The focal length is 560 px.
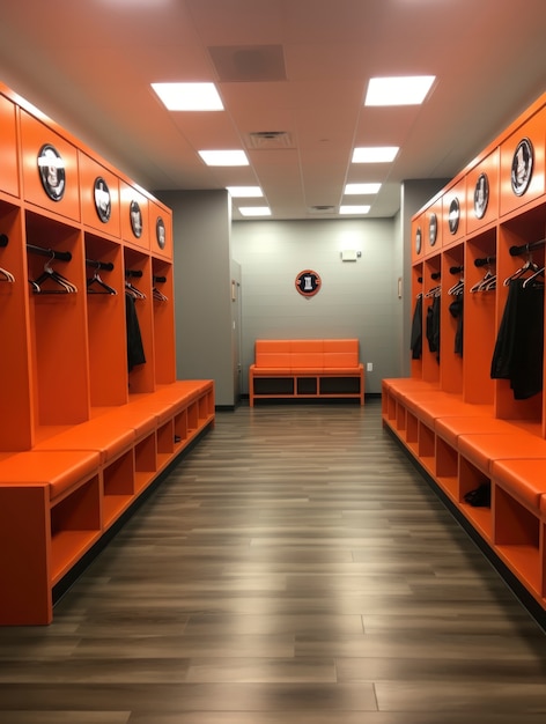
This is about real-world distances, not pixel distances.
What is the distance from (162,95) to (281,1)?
1580 mm

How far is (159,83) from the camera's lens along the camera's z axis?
4.14m

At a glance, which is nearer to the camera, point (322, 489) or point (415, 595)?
point (415, 595)

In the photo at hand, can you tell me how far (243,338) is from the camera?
9.45 metres

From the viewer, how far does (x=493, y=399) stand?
4.30 meters

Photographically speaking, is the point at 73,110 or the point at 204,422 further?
the point at 204,422

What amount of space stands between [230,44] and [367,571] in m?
3.21

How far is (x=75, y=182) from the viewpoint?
11.7ft

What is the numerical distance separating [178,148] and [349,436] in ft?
11.4

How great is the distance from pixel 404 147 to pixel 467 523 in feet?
13.1

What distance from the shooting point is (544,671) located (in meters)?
1.94

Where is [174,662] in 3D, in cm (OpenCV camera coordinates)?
(-35, 108, 202)

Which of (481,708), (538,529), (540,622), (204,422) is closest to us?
(481,708)

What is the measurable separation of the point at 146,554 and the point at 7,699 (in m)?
1.20

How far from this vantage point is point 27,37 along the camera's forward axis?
3.42 meters

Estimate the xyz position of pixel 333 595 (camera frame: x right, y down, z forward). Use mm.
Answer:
(273, 1046, 2525)

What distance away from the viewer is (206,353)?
25.5 feet

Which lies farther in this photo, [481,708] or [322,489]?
[322,489]

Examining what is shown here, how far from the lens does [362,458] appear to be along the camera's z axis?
5074 mm

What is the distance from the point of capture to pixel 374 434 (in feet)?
20.3

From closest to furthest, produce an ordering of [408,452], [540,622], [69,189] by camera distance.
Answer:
[540,622] < [69,189] < [408,452]

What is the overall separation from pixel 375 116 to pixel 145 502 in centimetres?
365

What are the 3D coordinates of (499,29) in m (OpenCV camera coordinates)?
(1.36, -2.00, 3.39)
